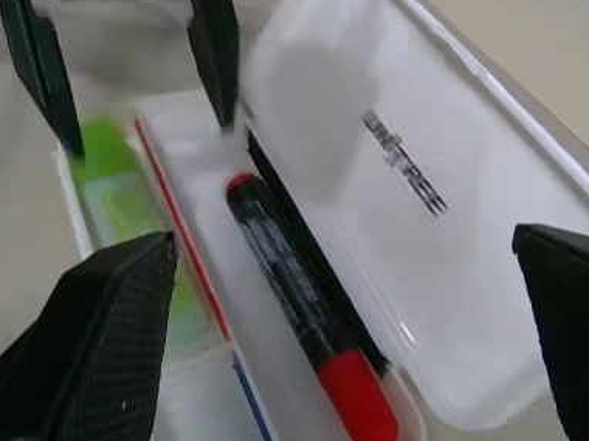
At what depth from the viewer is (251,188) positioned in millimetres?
277

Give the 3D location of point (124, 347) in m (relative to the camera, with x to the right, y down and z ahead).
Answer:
(-0.021, 0.016, 0.076)

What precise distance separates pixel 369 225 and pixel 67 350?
0.216 meters

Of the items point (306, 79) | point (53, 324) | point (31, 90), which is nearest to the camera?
point (53, 324)

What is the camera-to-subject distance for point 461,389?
0.771ft

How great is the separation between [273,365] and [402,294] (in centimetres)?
6.2

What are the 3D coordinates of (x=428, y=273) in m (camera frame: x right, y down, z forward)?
(0.055, 0.021, 0.249)

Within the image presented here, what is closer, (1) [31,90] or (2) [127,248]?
(2) [127,248]

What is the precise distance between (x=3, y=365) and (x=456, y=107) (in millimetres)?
202

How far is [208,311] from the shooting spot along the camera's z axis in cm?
25.4

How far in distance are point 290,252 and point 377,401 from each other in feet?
0.231

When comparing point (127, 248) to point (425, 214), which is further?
point (425, 214)

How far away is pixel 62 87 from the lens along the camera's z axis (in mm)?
210

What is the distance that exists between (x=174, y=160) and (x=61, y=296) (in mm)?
244

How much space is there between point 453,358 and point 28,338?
19.9cm

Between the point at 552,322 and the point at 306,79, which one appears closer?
the point at 552,322

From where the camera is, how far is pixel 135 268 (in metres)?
0.083

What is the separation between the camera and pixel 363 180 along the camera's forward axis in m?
0.275

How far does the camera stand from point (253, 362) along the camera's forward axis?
24.2 cm

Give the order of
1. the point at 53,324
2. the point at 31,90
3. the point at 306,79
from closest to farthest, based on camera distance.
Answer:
the point at 53,324, the point at 31,90, the point at 306,79

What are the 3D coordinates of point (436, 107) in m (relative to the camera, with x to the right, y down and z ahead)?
(0.056, -0.045, 0.242)

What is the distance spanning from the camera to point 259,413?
8.91 inches

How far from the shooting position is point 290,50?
300mm
